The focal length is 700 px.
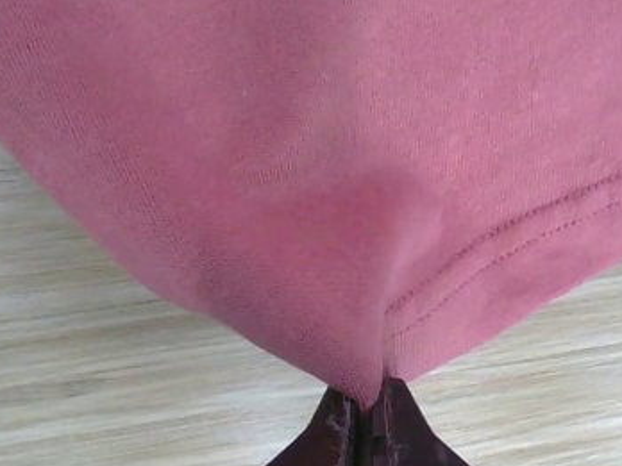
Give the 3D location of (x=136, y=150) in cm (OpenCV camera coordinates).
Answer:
(-3.3, -1.5, 13.9)

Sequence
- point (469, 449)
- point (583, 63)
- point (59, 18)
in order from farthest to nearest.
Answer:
point (469, 449)
point (583, 63)
point (59, 18)

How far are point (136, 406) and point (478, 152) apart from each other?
0.099 m

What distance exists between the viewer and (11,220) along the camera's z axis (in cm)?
14.4

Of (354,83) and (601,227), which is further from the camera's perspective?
(601,227)

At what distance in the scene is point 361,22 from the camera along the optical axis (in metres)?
0.138

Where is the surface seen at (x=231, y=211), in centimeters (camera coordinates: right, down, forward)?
(-1.6, -0.4, 14.6)

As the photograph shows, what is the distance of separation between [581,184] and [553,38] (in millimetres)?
35

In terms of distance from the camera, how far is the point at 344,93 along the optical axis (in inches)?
5.62

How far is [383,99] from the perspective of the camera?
0.475 ft

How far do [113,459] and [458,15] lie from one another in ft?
0.427

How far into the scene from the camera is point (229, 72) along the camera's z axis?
0.138m

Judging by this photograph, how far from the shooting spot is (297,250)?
147 mm

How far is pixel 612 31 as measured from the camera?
0.485 ft

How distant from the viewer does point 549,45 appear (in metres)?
0.147

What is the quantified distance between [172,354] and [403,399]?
6.3 centimetres

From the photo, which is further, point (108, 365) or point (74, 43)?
point (108, 365)

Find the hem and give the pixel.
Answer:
(385, 352)
